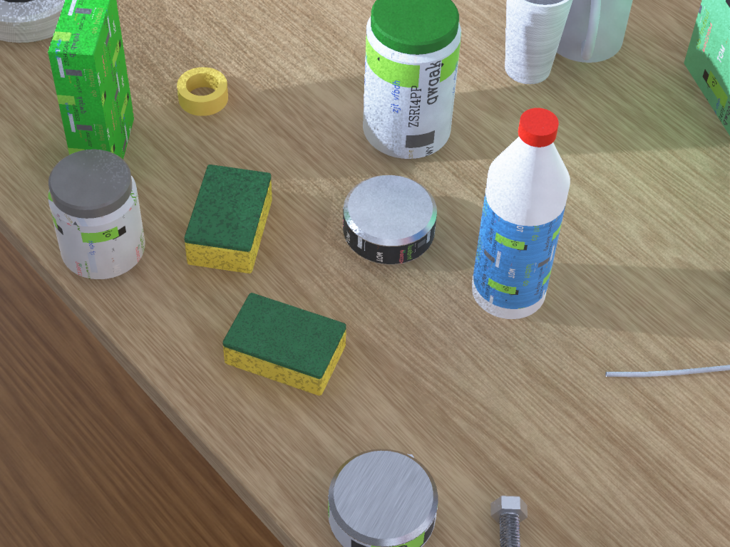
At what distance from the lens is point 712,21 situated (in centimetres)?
133.0

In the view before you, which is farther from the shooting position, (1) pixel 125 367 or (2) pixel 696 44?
(2) pixel 696 44

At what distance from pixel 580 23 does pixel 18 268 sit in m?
1.236

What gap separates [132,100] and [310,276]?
0.935 feet

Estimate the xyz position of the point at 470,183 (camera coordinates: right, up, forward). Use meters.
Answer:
(0.100, 0.086, 1.298)

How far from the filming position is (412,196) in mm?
1239

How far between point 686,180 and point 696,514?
362mm

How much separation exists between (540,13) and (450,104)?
0.409 feet

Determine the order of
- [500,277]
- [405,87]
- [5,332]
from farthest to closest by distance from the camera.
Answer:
[5,332]
[405,87]
[500,277]

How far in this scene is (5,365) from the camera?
215.9 centimetres

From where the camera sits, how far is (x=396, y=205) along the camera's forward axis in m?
1.231

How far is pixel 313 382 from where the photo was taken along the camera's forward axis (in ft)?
3.704

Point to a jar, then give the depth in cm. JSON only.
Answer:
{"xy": [410, 75], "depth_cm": 122.1}

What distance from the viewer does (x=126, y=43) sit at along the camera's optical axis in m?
1.404

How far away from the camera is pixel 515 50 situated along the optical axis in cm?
135.3

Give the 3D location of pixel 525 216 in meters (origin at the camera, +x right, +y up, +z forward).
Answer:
(0.129, 0.046, 1.090)

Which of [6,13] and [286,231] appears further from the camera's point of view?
[6,13]

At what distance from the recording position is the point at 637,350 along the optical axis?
1182mm
